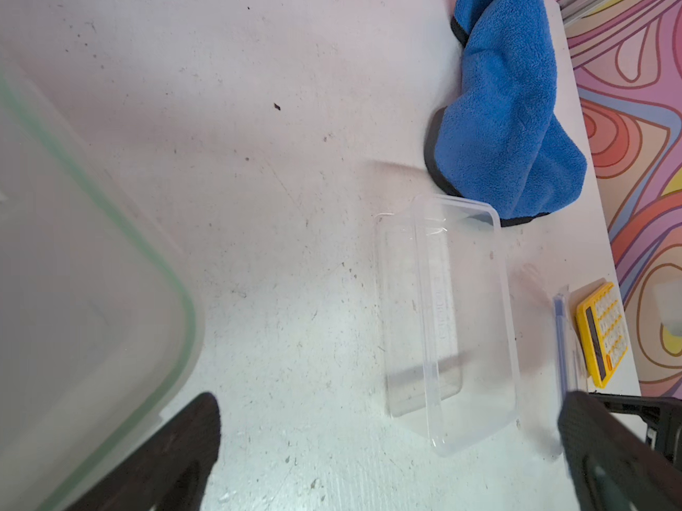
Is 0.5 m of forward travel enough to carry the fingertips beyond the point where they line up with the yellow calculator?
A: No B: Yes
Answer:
B
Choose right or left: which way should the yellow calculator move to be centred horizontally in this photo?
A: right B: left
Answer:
B
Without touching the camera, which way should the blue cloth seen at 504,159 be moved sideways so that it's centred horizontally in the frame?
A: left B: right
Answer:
A
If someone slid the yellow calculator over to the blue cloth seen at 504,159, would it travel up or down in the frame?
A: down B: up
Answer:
B
